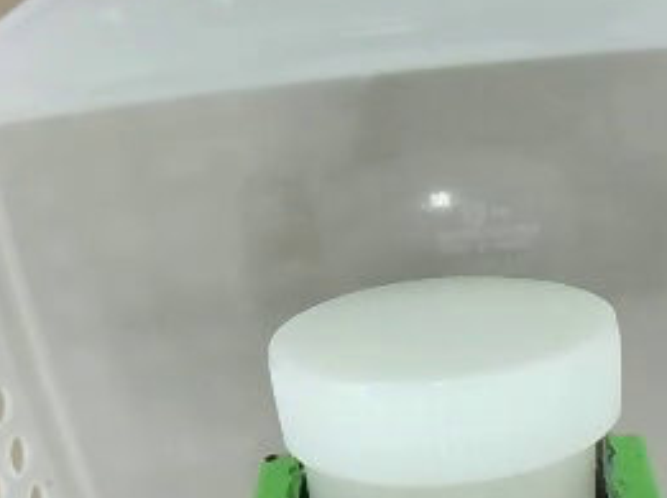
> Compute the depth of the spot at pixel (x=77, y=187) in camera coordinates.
16.6 centimeters
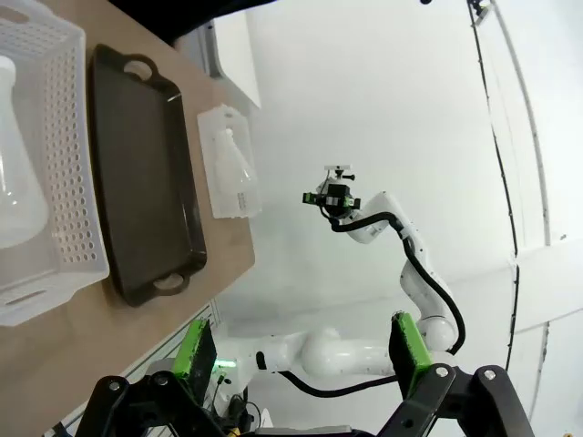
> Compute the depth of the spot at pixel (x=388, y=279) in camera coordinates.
180.9 centimeters
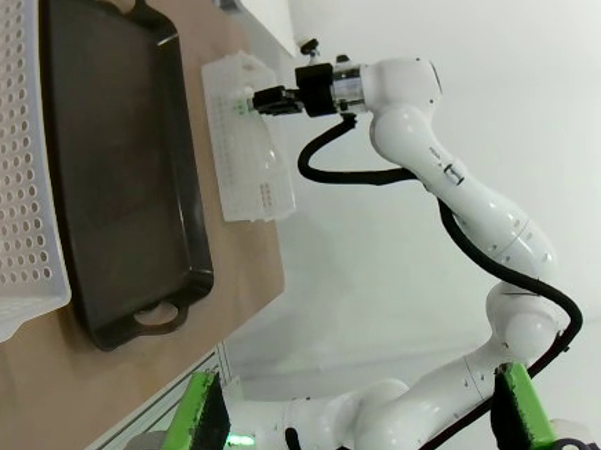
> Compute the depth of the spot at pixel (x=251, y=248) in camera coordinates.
91.5 centimeters
